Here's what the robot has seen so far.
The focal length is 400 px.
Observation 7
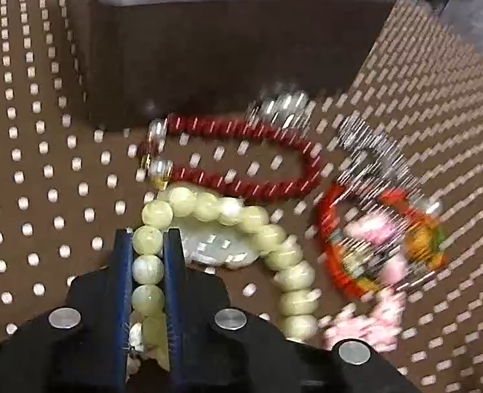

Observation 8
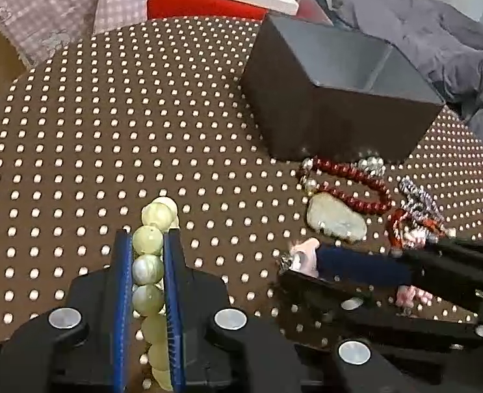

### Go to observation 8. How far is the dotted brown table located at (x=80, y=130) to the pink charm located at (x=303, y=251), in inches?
5.9 inches

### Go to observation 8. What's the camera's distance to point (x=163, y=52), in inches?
12.5 inches

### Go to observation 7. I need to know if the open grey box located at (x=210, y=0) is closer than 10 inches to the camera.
Yes

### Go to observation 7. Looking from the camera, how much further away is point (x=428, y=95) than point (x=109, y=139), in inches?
3.5 inches

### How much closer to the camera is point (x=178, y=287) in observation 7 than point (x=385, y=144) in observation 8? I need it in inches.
8.3 inches

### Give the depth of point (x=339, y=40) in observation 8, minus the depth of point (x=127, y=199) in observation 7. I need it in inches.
6.6 inches

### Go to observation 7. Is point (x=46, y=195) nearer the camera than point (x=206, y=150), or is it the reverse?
Point (x=46, y=195)

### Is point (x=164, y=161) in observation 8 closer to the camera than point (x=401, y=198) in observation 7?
No

